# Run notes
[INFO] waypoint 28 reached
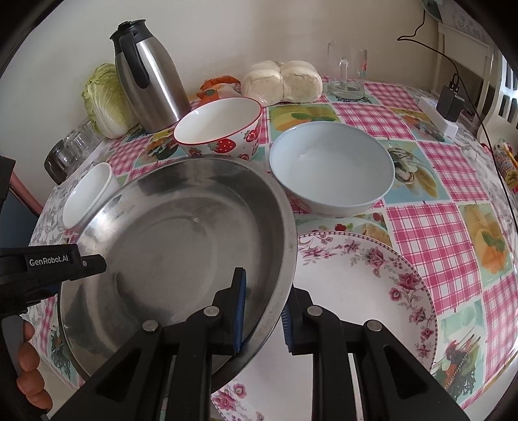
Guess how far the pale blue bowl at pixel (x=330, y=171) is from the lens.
18.9 cm.
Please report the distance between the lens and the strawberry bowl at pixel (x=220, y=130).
25.5 cm.
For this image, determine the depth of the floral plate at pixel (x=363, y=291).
14.0 cm.
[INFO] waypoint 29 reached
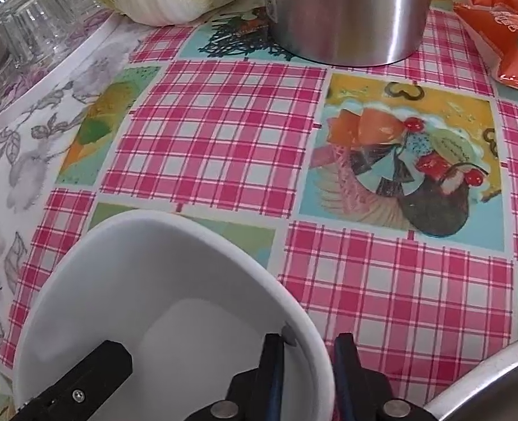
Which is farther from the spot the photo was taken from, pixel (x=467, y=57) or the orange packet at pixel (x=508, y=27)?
Pixel (x=467, y=57).
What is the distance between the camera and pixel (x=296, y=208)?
17.7 cm.
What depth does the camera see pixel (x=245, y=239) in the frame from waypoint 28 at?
15.6 cm.
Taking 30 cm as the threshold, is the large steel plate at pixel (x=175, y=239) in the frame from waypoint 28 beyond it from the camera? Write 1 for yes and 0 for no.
0
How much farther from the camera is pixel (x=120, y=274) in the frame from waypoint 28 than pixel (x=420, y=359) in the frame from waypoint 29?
3.0 cm.
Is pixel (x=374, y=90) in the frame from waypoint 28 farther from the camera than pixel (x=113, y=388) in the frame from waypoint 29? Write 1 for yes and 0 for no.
1
